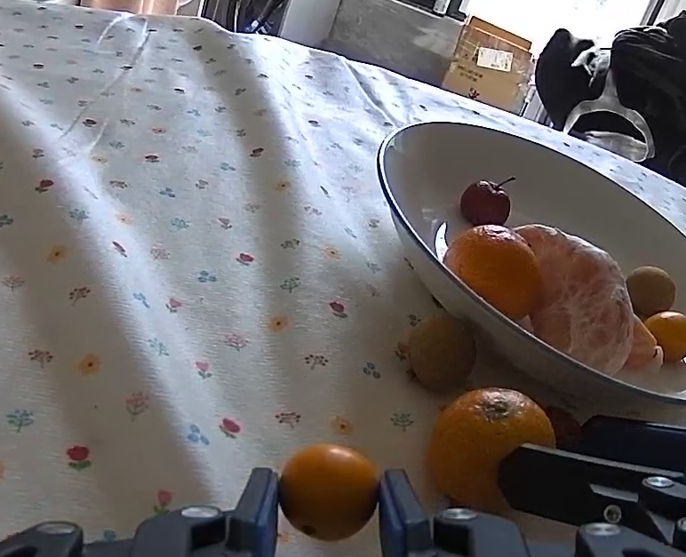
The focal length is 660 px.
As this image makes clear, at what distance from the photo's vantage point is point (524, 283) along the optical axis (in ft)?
0.841

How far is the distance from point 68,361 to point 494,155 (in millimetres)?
266

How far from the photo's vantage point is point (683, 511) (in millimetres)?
130

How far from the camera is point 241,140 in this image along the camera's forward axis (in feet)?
1.146

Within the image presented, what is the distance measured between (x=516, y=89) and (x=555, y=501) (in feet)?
8.102

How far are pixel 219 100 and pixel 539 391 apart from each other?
0.828ft

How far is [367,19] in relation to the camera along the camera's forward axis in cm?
279.5

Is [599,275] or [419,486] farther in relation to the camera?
[599,275]

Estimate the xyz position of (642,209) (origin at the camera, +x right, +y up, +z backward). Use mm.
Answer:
(182, 44, -371)

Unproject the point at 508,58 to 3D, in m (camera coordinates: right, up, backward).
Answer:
(0.637, 0.856, -2.402)

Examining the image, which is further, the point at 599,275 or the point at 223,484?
the point at 599,275

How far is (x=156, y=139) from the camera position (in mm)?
325

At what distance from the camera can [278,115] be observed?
0.367 m

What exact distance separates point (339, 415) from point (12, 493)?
108 millimetres

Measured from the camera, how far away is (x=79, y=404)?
0.607ft

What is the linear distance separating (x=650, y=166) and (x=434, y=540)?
126.7 cm

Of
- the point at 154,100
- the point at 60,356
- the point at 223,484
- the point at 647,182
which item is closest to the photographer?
the point at 223,484

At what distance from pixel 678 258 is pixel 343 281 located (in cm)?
21.2

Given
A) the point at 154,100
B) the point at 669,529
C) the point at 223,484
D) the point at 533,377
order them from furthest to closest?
the point at 154,100, the point at 533,377, the point at 223,484, the point at 669,529

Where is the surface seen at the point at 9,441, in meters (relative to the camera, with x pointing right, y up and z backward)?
(-0.095, -0.045, -0.167)

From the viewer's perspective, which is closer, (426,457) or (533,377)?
(426,457)

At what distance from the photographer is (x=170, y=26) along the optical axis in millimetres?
479

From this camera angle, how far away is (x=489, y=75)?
96.15 inches
